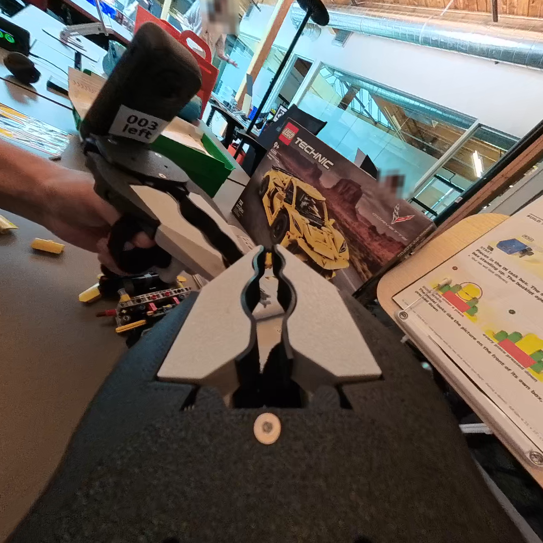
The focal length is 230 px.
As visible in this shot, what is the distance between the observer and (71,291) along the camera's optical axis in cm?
23.5

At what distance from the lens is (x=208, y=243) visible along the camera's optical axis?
0.16 metres

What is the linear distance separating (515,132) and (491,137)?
300 mm

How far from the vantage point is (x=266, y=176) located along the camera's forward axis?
543mm

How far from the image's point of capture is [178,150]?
1.549 ft

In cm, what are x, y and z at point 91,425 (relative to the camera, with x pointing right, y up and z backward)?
(-4.2, -3.6, -5.4)

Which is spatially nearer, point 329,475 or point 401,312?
point 329,475

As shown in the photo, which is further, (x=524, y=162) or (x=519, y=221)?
(x=524, y=162)

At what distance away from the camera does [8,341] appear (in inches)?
7.08

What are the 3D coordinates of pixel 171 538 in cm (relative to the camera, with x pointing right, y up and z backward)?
(-1.6, -4.3, -3.7)

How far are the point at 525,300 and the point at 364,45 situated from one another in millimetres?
5927

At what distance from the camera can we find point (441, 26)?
2.61 metres

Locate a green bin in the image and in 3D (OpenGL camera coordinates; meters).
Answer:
(194,164), at (-0.174, 0.240, -0.512)

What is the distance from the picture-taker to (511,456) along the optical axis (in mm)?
1731

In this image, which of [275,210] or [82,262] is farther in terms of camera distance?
[275,210]

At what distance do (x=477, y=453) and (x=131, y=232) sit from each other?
2.60 meters

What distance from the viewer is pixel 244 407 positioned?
0.25m

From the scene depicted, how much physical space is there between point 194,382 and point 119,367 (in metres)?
0.02
